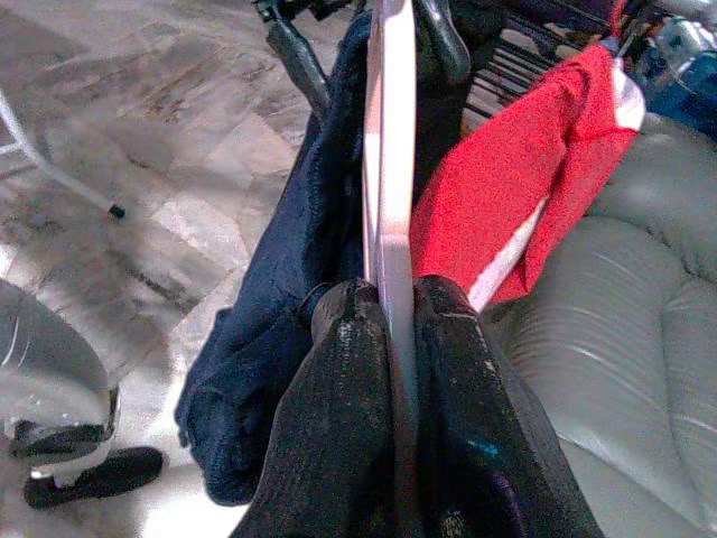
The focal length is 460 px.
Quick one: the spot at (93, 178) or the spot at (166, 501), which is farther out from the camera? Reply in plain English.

Farther: the spot at (93, 178)

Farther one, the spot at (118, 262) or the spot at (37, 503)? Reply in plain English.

the spot at (118, 262)

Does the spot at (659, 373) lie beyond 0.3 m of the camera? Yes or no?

yes

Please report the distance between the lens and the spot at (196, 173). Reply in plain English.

Close to 1.177 m.

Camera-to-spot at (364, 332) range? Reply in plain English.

Around 0.071 m.

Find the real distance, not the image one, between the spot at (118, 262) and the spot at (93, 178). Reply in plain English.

Close to 0.273 m.

